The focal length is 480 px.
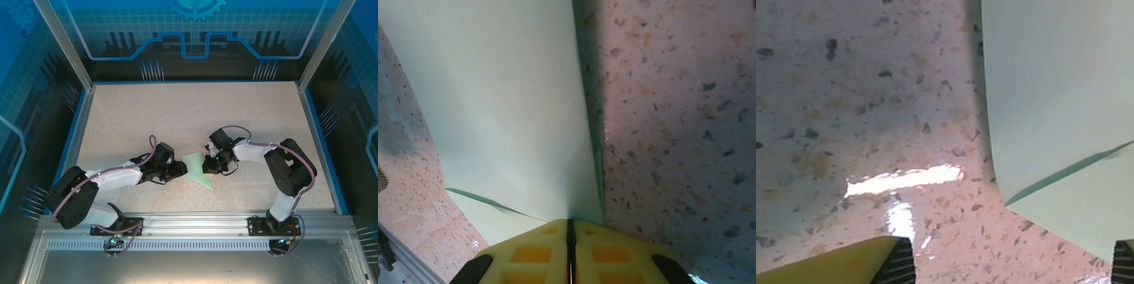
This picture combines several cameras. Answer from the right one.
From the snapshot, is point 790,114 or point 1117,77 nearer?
point 790,114

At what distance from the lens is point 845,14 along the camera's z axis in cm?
9.7

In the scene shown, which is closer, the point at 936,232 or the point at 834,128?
the point at 834,128

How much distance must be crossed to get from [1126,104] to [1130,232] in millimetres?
51

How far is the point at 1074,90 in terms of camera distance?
0.13 metres

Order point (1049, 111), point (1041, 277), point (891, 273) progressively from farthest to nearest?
point (1041, 277) → point (1049, 111) → point (891, 273)

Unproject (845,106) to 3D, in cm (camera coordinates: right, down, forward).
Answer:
(-2.1, -0.8, 10.4)

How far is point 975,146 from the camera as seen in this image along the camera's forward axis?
0.12 meters

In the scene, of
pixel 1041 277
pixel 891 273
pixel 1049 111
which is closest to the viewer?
pixel 891 273

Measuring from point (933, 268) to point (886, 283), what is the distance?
0.05 m

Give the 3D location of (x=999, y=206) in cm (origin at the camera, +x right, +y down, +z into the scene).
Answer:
(1.5, 1.8, 13.5)

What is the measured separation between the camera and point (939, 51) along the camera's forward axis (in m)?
0.11

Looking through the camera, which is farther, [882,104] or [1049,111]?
[1049,111]

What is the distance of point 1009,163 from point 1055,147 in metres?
0.02

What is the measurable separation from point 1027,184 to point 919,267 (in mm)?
36

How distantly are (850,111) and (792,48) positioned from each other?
0.02m

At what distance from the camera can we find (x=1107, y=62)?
13.6 cm

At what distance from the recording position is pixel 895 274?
90mm

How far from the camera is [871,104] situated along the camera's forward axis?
0.11 meters

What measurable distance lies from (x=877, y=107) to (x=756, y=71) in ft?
0.08

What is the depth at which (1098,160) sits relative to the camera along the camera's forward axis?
0.15 m

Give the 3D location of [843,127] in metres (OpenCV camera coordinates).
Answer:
(-0.021, -0.003, 0.106)

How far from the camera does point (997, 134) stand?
0.13 m
